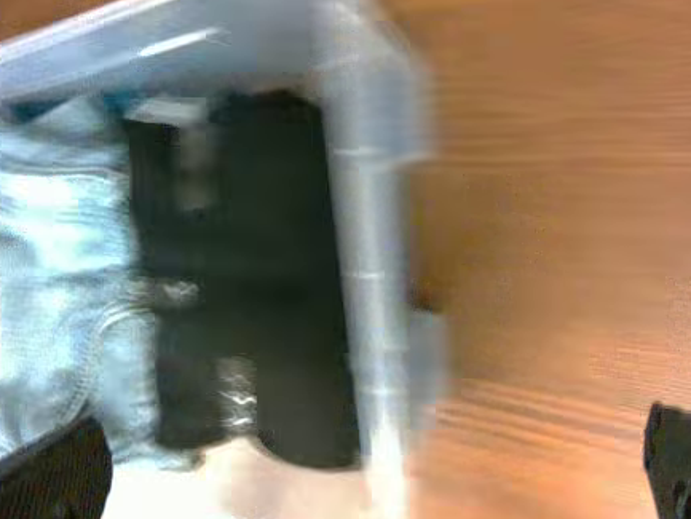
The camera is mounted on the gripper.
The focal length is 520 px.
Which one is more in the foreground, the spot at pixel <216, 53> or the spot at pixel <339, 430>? The spot at pixel <339, 430>
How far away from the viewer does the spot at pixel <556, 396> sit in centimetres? 32 centimetres
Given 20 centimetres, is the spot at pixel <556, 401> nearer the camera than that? No
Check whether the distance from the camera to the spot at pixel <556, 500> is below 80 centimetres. Yes
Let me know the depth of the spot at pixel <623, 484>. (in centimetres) 31 centimetres
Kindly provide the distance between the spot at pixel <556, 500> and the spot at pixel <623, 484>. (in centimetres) 4 centimetres
